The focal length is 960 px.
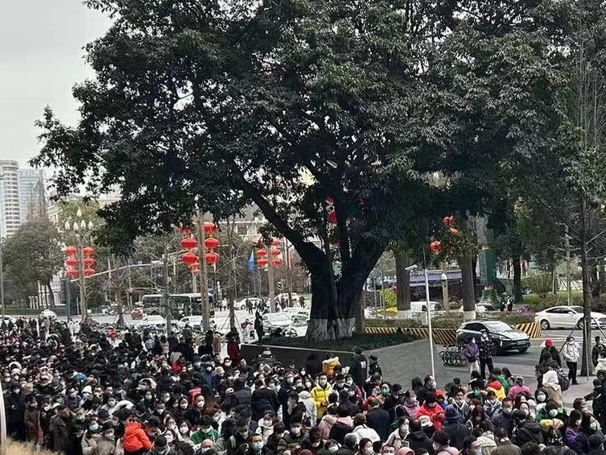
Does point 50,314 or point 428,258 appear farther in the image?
point 50,314

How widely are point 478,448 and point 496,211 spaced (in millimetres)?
22832

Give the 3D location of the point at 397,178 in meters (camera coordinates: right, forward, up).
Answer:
(2.79, 28.03, 1.44)

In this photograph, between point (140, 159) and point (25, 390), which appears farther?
point (140, 159)

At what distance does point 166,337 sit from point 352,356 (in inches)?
464

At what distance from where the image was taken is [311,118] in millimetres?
29131

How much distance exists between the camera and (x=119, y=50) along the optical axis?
29384 mm

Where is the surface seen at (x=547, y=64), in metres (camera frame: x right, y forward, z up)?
(7.08, 27.33, 4.75)

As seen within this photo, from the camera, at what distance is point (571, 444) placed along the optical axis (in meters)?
10.5

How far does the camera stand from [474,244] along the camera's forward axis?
50396 millimetres

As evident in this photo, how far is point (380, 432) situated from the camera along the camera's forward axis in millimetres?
13554

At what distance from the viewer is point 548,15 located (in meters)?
28.4

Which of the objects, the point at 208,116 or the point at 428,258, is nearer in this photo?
the point at 208,116

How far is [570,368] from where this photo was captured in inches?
950

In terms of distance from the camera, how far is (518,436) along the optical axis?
11510 mm

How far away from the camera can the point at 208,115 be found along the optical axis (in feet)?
97.6

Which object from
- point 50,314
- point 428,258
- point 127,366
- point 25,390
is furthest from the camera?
point 50,314

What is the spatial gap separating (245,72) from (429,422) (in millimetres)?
18018

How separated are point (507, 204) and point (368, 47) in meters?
8.11

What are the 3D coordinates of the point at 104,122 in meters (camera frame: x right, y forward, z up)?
(-6.12, 31.19, 3.28)

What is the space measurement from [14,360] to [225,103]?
31.4 ft

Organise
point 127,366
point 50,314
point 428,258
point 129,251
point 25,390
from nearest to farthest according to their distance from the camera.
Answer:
1. point 25,390
2. point 127,366
3. point 129,251
4. point 428,258
5. point 50,314

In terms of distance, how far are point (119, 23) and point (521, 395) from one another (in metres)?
20.4
